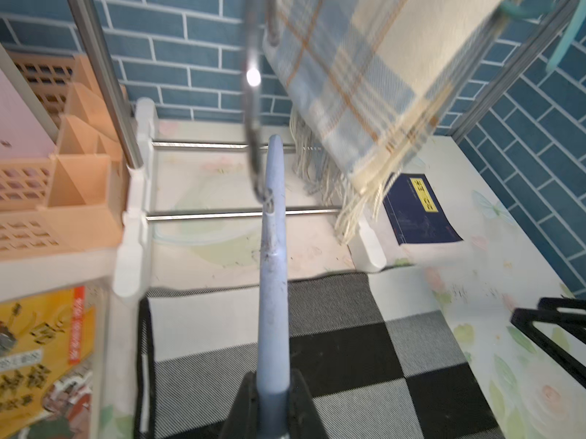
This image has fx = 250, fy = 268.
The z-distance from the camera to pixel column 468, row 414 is 0.346 m.
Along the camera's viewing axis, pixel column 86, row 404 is 0.226 m out.
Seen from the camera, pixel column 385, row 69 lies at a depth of 0.275 m.
